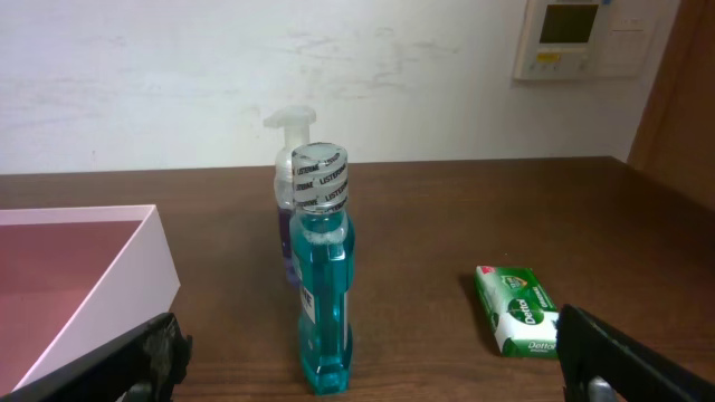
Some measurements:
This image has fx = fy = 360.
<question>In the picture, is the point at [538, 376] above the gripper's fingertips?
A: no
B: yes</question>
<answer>A</answer>
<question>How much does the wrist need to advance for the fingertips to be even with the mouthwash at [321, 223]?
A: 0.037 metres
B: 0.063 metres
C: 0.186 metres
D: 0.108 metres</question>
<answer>D</answer>
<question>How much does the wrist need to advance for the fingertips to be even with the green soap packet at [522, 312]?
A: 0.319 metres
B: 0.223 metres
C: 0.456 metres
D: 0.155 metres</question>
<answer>D</answer>
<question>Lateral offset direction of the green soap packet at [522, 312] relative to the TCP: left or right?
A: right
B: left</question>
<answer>A</answer>
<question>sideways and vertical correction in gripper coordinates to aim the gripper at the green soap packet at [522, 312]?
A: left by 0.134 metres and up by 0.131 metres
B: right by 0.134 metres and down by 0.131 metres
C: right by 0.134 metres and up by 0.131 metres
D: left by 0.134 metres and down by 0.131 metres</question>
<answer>B</answer>
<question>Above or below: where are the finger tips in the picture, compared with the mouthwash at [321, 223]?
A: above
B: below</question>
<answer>B</answer>
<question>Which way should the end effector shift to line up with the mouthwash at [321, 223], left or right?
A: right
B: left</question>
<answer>B</answer>
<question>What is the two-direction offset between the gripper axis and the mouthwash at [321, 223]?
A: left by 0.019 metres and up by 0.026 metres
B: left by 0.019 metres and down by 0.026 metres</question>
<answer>B</answer>
